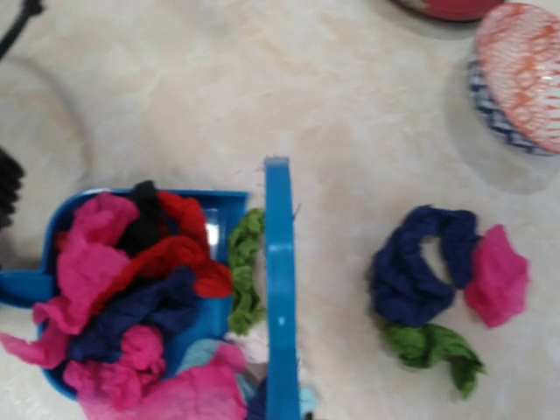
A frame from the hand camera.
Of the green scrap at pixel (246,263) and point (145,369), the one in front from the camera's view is point (145,369).
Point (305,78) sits 298 millimeters from the camera.
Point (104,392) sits 202 millimeters from the camera.
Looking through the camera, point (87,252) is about 191 millimeters away.
